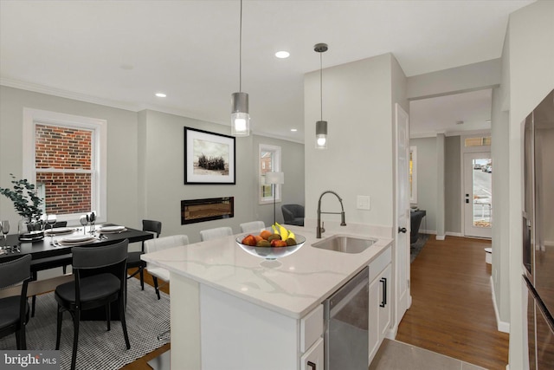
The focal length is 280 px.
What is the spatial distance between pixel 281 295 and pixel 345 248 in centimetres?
154

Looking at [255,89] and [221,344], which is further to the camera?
[255,89]

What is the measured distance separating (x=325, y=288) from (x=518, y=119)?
175 cm

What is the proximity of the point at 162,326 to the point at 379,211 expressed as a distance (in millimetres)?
2359

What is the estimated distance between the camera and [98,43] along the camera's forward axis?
244 cm

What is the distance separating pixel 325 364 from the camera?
131 centimetres

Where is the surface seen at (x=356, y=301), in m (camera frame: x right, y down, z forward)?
(0.46, 0.67, 1.63)

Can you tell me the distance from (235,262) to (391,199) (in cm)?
153

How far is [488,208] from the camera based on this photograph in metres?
6.68

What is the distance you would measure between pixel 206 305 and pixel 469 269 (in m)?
4.58

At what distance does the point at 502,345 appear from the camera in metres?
2.44

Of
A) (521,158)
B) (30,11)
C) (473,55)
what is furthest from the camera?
(473,55)

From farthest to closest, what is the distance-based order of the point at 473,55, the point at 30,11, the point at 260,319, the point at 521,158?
the point at 473,55 > the point at 30,11 > the point at 521,158 > the point at 260,319

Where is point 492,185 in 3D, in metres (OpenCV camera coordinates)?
(2.63, 0.00, 3.41)

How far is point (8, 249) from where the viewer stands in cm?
225

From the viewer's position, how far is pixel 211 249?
2.08m

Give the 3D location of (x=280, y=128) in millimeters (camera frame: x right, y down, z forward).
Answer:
(88, -1277, 6352)

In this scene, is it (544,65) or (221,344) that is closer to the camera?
(221,344)

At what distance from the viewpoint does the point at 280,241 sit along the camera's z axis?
159 cm

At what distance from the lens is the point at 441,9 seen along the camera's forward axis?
191 centimetres

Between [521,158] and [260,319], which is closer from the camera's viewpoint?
[260,319]

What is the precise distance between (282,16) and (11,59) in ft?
8.99

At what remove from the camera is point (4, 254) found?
213 centimetres
